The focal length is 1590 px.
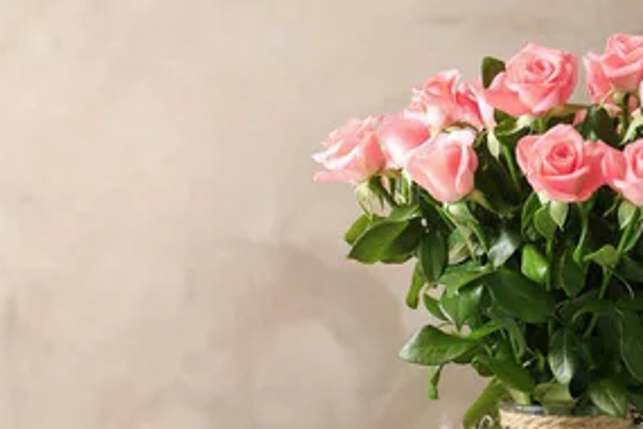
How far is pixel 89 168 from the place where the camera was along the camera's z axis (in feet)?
6.20

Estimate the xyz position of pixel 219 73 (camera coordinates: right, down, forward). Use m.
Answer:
(-0.12, -0.17, 1.90)

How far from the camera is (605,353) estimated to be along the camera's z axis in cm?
138

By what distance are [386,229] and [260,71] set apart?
1.79 ft

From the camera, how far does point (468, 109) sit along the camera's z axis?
1367mm

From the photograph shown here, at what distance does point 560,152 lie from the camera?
1274 mm

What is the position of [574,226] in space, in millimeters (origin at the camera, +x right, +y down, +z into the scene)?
(211, 11, 1338)

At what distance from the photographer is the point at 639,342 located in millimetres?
1337

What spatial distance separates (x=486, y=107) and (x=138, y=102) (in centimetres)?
65

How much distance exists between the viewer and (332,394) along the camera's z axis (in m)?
1.90

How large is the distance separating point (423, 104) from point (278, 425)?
64 centimetres

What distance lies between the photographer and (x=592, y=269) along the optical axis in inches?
53.4

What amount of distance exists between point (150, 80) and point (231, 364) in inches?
13.9

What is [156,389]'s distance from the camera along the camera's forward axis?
1.90 meters

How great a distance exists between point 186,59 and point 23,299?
35cm

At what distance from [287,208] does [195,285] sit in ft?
0.47

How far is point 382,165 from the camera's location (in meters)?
1.40

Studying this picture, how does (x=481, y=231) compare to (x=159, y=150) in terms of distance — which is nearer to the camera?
(x=481, y=231)

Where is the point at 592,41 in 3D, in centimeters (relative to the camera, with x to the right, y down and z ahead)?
(32, -20, 190)

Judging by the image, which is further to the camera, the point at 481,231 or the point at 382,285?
the point at 382,285

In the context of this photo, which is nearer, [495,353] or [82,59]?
[495,353]
